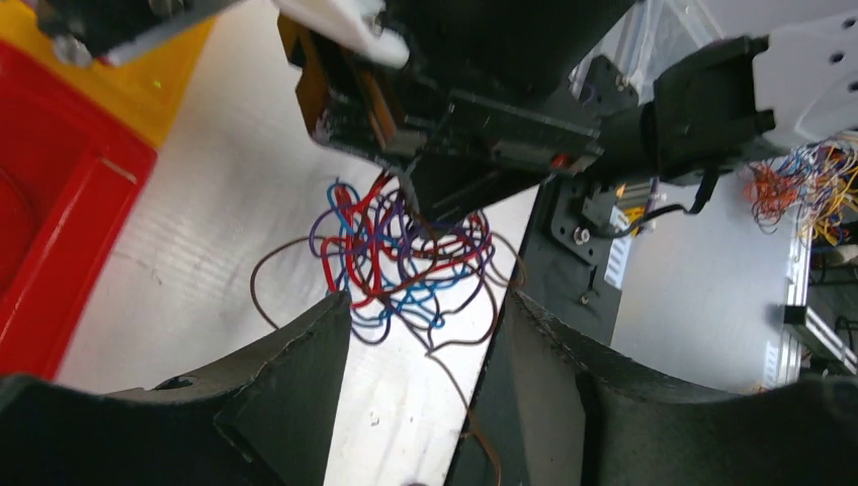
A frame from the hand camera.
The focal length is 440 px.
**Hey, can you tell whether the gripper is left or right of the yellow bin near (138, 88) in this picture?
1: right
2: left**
1

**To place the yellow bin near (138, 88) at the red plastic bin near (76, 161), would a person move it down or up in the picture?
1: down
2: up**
1

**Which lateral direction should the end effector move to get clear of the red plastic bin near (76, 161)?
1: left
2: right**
2

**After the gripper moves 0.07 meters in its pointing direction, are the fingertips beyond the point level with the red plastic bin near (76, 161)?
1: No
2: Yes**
2

